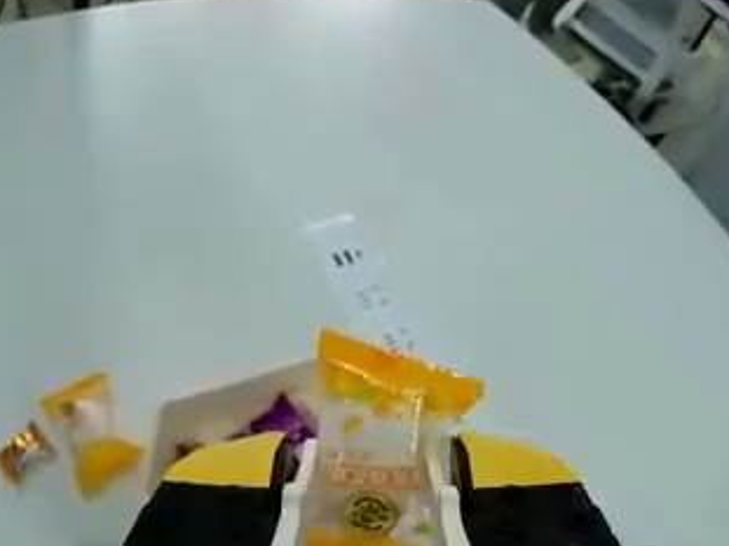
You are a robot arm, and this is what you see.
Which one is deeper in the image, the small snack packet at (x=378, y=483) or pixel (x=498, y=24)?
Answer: pixel (x=498, y=24)
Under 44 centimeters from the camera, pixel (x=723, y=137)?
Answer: No
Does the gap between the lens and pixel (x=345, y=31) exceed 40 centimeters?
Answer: Yes
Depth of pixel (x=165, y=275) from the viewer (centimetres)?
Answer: 36.2
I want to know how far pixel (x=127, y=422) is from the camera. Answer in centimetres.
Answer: 29.1
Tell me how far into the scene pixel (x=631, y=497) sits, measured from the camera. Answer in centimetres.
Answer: 34.4
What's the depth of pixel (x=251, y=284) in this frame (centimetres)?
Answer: 37.8
